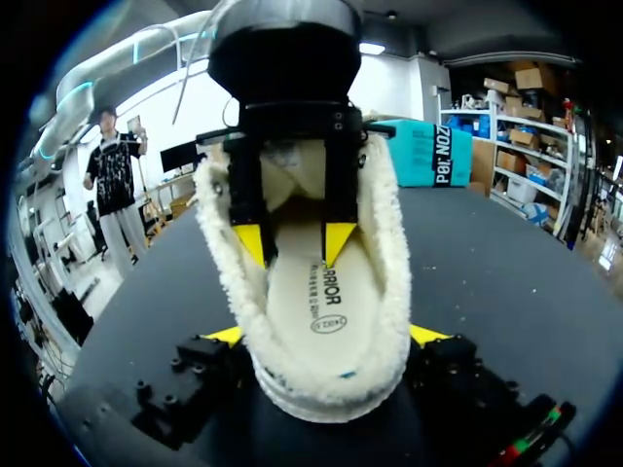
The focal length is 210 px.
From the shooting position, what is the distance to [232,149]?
11.3cm

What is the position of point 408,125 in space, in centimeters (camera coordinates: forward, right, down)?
(32.6, 16.4, -24.2)

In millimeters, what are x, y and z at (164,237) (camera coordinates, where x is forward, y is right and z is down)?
(271, -277, -18)

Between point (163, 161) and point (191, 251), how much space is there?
3079mm

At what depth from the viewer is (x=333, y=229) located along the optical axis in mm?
135

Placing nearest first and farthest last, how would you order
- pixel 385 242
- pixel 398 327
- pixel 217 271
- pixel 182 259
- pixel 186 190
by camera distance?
pixel 398 327
pixel 385 242
pixel 217 271
pixel 182 259
pixel 186 190

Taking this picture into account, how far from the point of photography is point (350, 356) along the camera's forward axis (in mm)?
72

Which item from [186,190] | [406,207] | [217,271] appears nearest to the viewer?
[217,271]

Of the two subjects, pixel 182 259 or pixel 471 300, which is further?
pixel 182 259

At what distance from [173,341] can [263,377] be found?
9.5 cm

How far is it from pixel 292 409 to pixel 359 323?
0.048 m

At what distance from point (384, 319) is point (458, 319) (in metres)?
0.078

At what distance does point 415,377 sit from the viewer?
70 millimetres

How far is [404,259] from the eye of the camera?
0.088m

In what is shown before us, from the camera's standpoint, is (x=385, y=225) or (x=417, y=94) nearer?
(x=385, y=225)

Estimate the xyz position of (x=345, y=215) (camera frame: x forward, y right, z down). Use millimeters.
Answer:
(134, 13, -22)

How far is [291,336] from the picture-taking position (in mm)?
85

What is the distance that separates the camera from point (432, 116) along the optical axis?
292.2 centimetres

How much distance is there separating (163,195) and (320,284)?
12.121 feet

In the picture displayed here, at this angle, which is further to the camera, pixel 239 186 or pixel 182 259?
pixel 182 259

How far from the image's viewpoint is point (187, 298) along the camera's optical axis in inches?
5.71

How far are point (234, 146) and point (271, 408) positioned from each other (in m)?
0.152

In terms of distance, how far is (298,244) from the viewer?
0.159m
